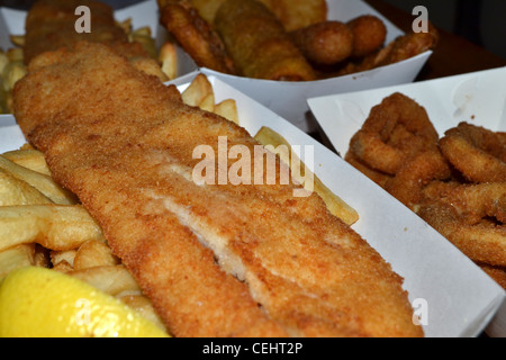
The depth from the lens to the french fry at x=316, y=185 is 13.6 inches.
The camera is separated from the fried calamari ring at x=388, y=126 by 16.0 inches.
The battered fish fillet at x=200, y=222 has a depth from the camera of 12.1 inches.
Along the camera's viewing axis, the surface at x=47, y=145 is 13.9 inches out.
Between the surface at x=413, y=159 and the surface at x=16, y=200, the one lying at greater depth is the surface at x=413, y=159.
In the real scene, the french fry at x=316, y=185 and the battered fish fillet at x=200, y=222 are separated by 2.5 inches, point to point.
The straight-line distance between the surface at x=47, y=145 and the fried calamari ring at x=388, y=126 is 6.7 inches.
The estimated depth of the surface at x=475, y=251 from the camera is 12.8 inches.
